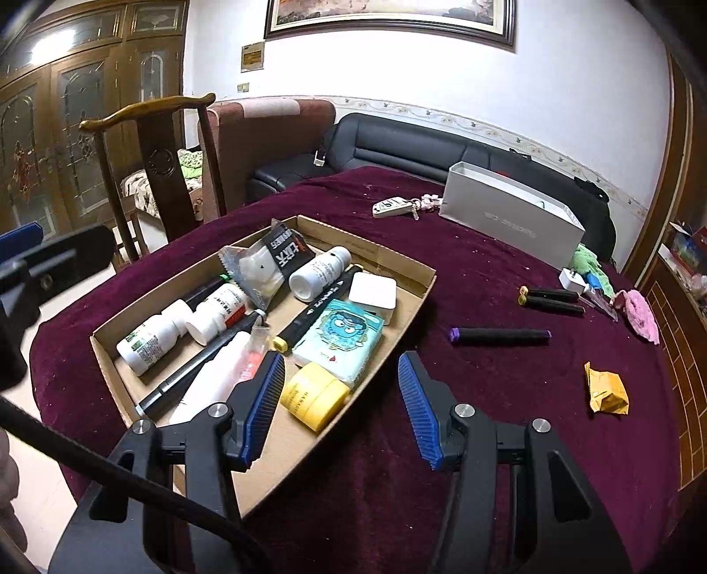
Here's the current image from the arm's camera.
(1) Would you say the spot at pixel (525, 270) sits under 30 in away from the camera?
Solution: Yes.
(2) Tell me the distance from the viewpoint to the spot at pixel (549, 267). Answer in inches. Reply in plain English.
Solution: I'd say 16 in.
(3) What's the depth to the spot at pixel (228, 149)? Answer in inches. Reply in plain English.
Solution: 44 in from the camera.
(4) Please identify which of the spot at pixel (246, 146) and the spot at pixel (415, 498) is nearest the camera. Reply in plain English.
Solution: Closer: the spot at pixel (415, 498)
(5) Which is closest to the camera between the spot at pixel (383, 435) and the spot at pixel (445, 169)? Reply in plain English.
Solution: The spot at pixel (383, 435) is in front.
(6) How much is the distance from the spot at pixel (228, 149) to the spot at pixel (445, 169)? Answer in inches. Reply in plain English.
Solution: Roughly 44 in in a straight line.
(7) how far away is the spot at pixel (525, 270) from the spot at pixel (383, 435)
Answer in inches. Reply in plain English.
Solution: 15 in or so.
